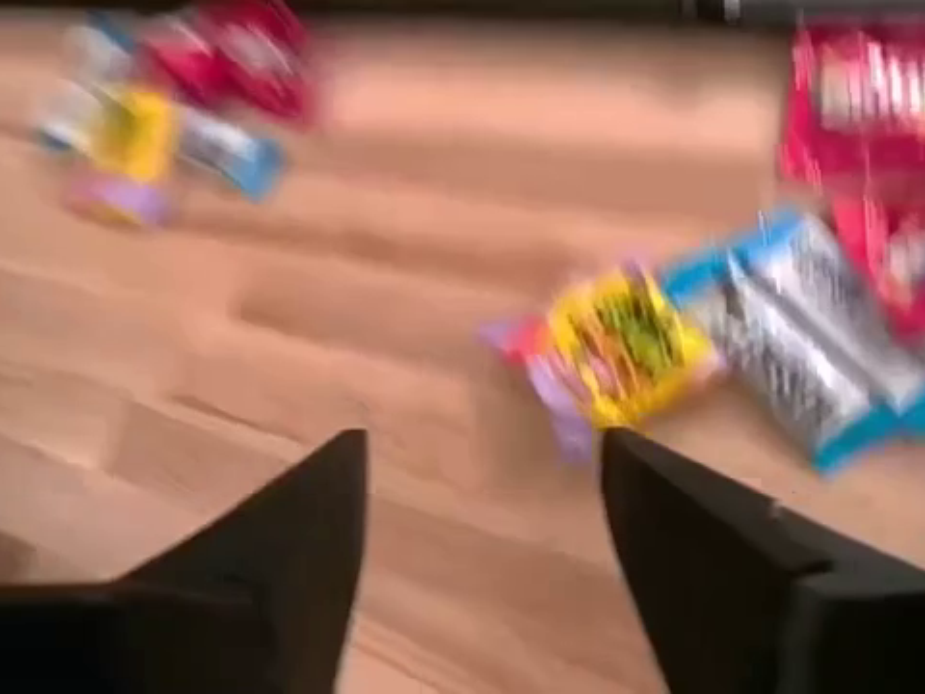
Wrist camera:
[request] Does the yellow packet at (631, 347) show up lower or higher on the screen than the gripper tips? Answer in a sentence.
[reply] In the image, the yellow packet at (631, 347) appears higher than the gripper tips.
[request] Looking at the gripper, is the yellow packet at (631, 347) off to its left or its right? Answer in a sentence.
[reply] To line up with the yellow packet at (631, 347), the gripper must shift right.
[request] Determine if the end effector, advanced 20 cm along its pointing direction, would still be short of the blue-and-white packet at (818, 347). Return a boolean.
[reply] False
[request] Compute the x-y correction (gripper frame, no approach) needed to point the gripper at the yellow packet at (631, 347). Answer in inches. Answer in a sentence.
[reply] Aligning the claw with the yellow packet at (631, 347) in the gripper's own frame takes 2.6 in to the right and 1.2 in down.
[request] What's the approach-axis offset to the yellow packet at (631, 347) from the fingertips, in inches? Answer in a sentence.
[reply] The yellow packet at (631, 347) lies ahead of the gripper tips, along the gripper axis, by 5.4 in.
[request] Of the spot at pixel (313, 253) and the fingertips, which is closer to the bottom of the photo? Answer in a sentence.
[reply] The fingertips are closer to the bottom edge than the spot at pixel (313, 253).
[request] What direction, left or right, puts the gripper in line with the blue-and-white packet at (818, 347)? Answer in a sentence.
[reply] To bring the tool in line with the blue-and-white packet at (818, 347), nudge it right.
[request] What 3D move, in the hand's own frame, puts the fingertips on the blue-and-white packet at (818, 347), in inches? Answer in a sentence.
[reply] In the gripper frame, the offset from the fingertips to the blue-and-white packet at (818, 347) is 5.2 in to the right, 1.0 in down and 4.8 in forward.
